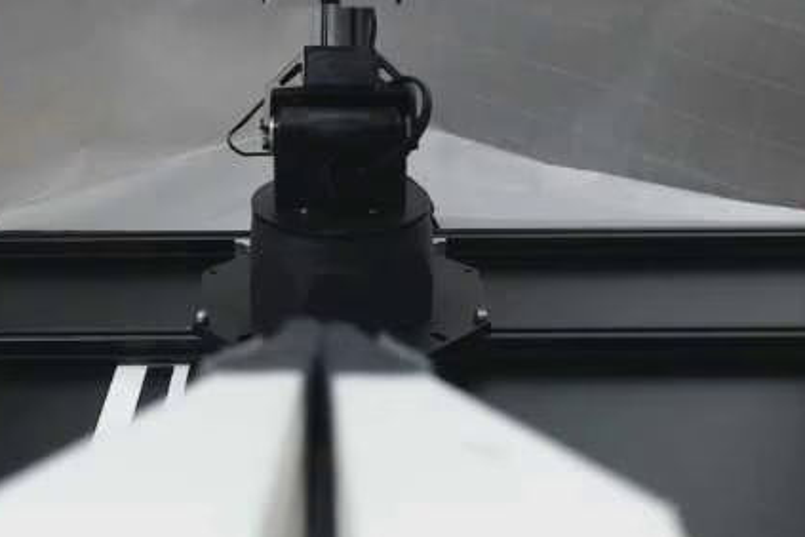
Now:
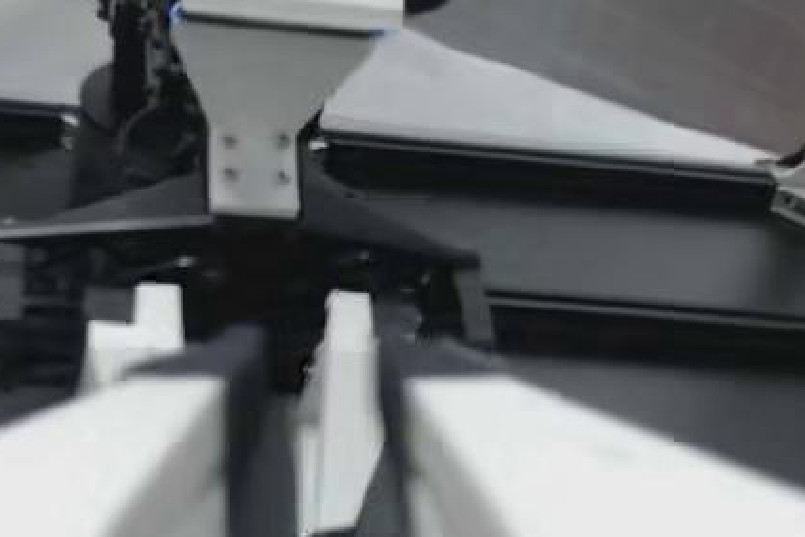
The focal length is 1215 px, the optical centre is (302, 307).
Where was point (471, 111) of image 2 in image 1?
[564, 207]
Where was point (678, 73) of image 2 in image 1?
[741, 159]
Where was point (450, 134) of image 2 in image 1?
[548, 224]
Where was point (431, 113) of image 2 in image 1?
[531, 211]
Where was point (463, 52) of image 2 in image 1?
[555, 166]
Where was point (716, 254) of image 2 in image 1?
[784, 290]
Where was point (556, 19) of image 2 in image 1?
[630, 128]
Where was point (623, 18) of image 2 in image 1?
[686, 119]
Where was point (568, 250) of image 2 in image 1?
[654, 297]
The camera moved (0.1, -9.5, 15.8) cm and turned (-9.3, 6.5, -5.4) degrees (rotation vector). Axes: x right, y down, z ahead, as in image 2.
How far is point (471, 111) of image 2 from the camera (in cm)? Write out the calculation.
In image 1: (564, 207)
Lens distortion: small
With the camera's turn undone = (564, 207) rotated by (9.3, -6.5, 5.4) degrees = (445, 27)
Shift in y = 27 − 111 = -84 px
Pixels from centre = 27 − 307 = -280 px
Depth = (focal length × move down − pixels from centre × move ahead) ÷ shift = (1215 × (-9.5) − (-280) × 15.8) ÷ (-84) = (-11542.5 − (-4424)) ÷ (-84) = -7118.5 ÷ (-84) = 84.7 cm
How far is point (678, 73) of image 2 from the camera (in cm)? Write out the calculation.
In image 1: (741, 159)
Lens distortion: small
With the camera's turn undone = (741, 159) rotated by (9.3, -6.5, 5.4) degrees = (622, -2)
Shift in y = -2 − 73 = -75 px
Pixels from centre = -2 − 307 = -309 px
Depth = (focal length × move down − pixels from centre × move ahead) ÷ shift = (1215 × (-9.5) − (-309) × 15.8) ÷ (-75) = (-11542.5 − (-4882.2)) ÷ (-75) = -6660.3 ÷ (-75) = 88.8 cm
